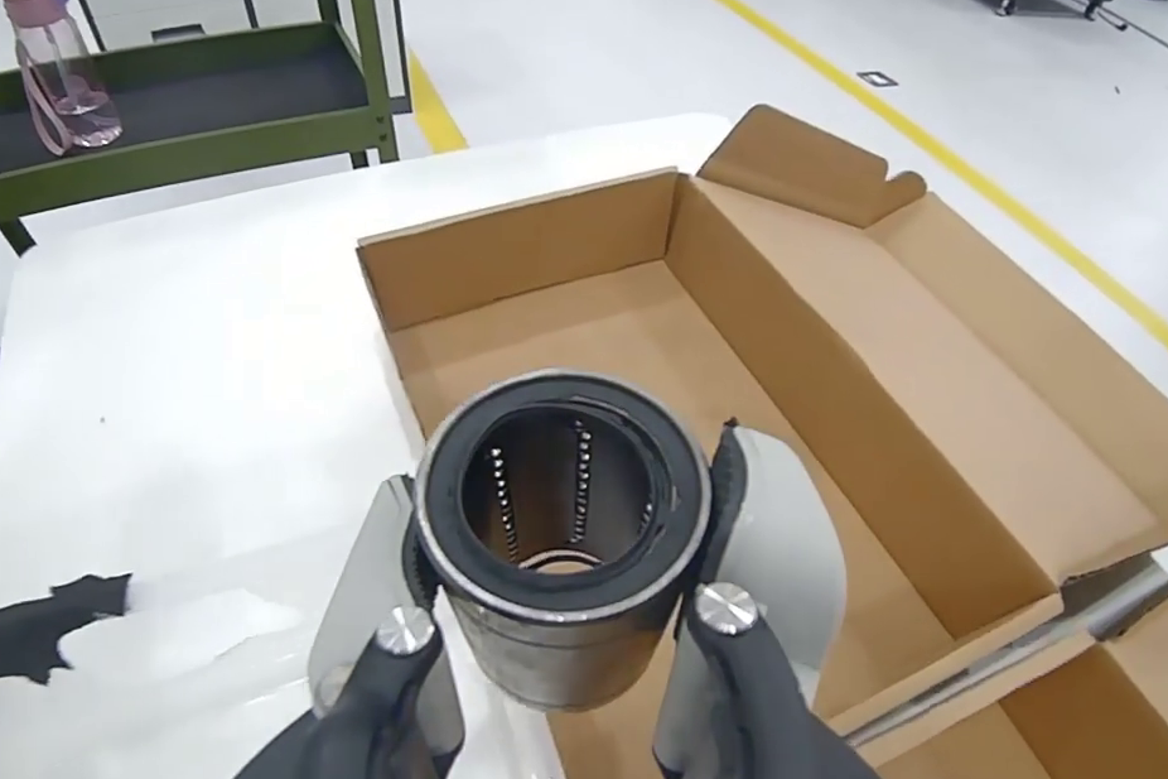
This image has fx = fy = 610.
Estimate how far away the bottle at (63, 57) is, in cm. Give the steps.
True size: about 9.1 cm
Edge pixels: (21, 73), (87, 49)
Size in pixels = sqrt((87 - 21)^2 + (73 - 49)^2) = 70 px
Depth = focal length * true size / size in pixels = 610 * 9.1 / 70 = 79.3 cm
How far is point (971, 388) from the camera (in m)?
0.35
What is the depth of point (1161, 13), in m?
2.59
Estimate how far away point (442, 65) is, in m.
1.80
